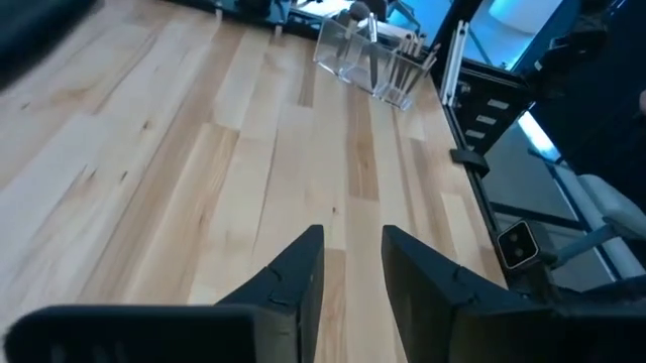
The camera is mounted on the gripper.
[request] How far from the camera would you say pixel (286, 231) is?
[reply] 329 millimetres
[request] I'm checking: pixel (304, 70) further than 240 millimetres from the camera? Write 1 for yes and 0 for no.
[reply] 1
[request] closest to cam between pixel (205, 345) and pixel (351, 23)?
[reply] Pixel (205, 345)
[request] Which one's further back, pixel (184, 147) or pixel (336, 28)?
[reply] Pixel (336, 28)
